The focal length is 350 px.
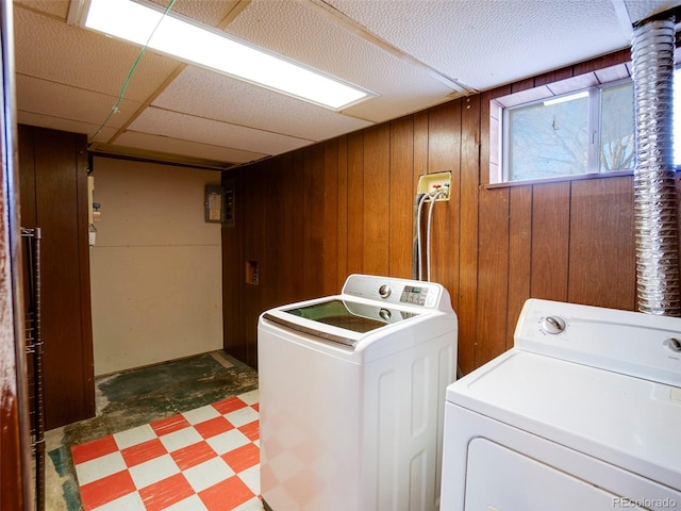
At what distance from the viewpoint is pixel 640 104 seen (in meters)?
1.14

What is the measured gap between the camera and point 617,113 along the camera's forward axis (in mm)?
1414

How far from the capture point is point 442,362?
1.60 meters

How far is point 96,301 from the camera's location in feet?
10.7

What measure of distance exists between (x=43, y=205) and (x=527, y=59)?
9.79 feet

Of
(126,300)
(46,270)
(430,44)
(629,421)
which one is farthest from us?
(126,300)

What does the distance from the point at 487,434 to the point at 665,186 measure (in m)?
0.97

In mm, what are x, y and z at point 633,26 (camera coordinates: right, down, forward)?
(939, -734, 1120)

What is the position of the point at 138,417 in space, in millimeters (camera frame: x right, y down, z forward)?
(-1510, 1215, 2619)

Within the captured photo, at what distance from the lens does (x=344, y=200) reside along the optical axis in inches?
95.5

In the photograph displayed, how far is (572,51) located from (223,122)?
70.3 inches

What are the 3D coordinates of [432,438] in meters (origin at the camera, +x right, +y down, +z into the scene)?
(0.41, 0.80, 1.54)

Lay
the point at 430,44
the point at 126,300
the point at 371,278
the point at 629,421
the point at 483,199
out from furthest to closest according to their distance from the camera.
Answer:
the point at 126,300
the point at 371,278
the point at 483,199
the point at 430,44
the point at 629,421

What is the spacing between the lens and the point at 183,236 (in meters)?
3.75

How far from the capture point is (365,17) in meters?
1.11

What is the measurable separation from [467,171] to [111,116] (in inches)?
81.9

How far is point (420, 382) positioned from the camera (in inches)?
57.9

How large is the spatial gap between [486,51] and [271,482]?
6.81 ft

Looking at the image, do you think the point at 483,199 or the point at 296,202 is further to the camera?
the point at 296,202

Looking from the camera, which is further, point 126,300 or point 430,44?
point 126,300

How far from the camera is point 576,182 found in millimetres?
1409

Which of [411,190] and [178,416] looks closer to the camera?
[411,190]

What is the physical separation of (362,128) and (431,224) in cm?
81
